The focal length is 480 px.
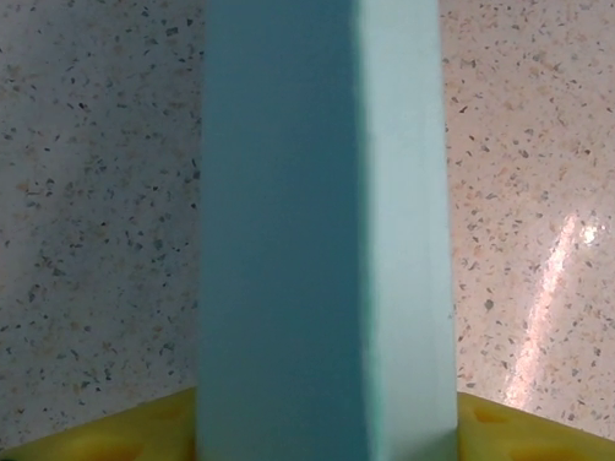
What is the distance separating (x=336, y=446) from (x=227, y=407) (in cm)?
1.8

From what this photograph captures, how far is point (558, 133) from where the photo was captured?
19.3 cm

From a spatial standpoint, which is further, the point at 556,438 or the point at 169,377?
the point at 169,377

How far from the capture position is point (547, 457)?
6.8 cm

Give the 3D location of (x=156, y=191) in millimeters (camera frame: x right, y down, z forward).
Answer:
(-56, -14, 177)

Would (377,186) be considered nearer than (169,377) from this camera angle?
Yes

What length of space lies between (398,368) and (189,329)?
118mm

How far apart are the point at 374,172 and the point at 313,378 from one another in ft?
0.101

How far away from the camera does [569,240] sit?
0.185m

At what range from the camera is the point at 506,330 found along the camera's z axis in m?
0.178

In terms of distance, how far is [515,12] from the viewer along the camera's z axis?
20.1 cm

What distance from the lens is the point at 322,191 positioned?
7.0 cm

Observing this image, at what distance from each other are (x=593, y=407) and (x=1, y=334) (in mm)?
217

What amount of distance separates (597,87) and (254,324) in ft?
0.642

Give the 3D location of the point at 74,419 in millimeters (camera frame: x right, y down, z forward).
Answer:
(-80, 65, 163)

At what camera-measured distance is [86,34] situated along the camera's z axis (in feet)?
0.608

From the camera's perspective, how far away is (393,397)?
6.6 cm

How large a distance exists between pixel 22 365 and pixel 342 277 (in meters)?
0.147

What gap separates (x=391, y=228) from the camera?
0.070 metres

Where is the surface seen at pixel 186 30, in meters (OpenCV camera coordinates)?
(-0.047, -0.078, 0.189)

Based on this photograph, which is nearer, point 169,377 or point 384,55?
point 384,55
